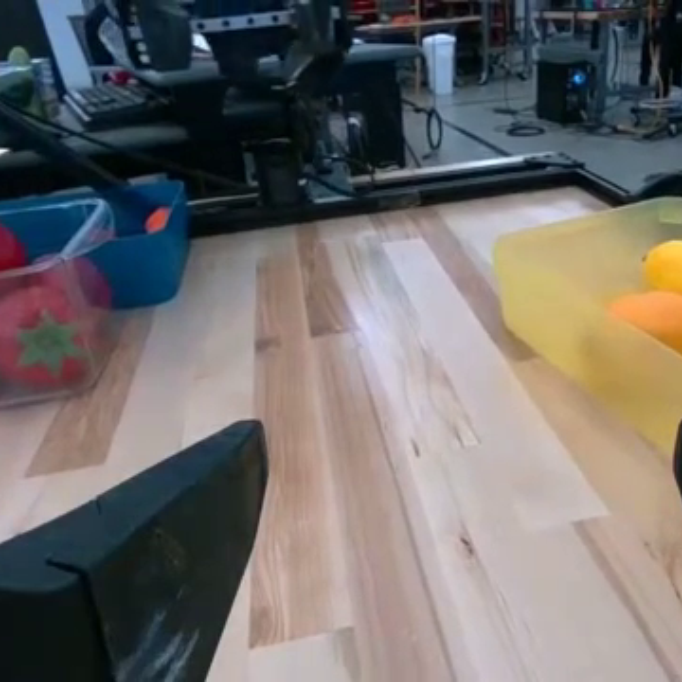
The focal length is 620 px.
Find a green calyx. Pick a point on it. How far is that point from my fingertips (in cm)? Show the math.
Where the fingertips would meet: pixel (476, 451), depth ≈ 10.9 cm
Green calyx: pixel (48, 341), depth ≈ 40.8 cm
Ahead = object depth - fingertip depth = 40.8 - 10.9 = 29.9 cm
Right of the fingertips ≈ -25.7 cm
Down from the fingertips ≈ -2.1 cm
Total distance = √(ahead² + right² + down²) = √(29.9² + (-25.7)² + (-2.1)²) = 39.5 cm
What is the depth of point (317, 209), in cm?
74.0
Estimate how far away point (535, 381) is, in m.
0.406
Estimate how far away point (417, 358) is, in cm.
44.4
